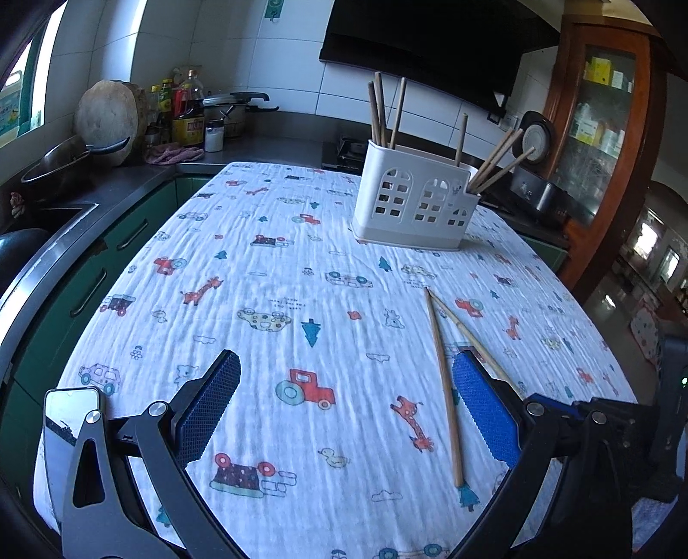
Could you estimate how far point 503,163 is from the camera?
117.4 centimetres

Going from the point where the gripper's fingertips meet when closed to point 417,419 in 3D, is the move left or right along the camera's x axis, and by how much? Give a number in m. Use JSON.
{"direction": "right", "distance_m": 0.057}

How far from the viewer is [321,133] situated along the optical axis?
41.23 inches

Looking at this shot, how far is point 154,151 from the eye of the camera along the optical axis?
57.2 cm

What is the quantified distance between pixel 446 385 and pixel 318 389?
115 millimetres

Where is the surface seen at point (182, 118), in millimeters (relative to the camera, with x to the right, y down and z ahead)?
(-548, -531, 634)

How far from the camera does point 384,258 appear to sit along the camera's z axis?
1.208 ft

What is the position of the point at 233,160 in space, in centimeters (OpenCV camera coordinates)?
(-32.8, -34.1, 66.5)

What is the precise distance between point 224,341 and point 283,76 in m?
1.156

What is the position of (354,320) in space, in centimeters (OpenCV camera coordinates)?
(0.7, 4.2, 26.5)

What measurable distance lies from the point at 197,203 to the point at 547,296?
2.166 ft

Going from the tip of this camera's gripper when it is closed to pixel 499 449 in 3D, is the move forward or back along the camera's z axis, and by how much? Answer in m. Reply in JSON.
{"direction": "back", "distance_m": 0.067}

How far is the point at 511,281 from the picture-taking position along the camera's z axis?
0.400 meters

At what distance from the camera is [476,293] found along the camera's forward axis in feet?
1.140

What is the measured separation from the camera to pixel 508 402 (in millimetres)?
69

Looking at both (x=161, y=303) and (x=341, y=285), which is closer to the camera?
(x=161, y=303)

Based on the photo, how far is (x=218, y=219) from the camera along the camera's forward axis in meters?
0.368

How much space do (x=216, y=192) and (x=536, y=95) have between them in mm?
1595

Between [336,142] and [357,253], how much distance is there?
2.992ft

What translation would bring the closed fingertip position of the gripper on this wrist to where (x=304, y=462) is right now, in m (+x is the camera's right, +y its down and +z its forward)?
(-0.029, 0.090, 0.017)

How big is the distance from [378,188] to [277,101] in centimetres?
95.9

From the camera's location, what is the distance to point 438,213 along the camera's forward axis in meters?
0.379

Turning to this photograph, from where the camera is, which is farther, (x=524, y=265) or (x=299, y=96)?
(x=299, y=96)

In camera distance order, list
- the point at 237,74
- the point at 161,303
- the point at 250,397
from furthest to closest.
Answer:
the point at 237,74 → the point at 161,303 → the point at 250,397

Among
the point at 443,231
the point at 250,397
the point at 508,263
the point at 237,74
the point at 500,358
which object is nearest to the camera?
the point at 250,397

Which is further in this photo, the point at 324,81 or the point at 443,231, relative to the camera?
the point at 324,81

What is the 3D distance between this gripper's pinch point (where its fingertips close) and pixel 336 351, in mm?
105
